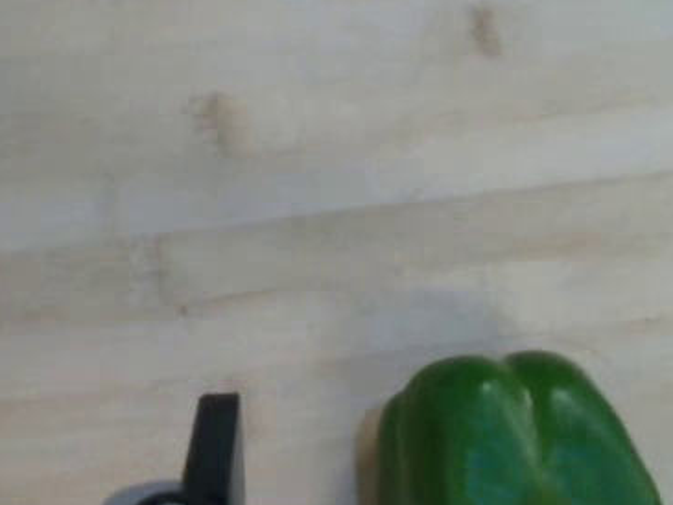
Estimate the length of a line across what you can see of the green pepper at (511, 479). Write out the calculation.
Physical span: about 7.5 cm
Edge pixels: (376, 488), (648, 471)
Span in pixels = sqrt((648 - 376)^2 + (488 - 471)^2) = 273 px
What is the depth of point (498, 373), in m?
0.287
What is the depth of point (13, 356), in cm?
34.1
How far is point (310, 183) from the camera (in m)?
0.364
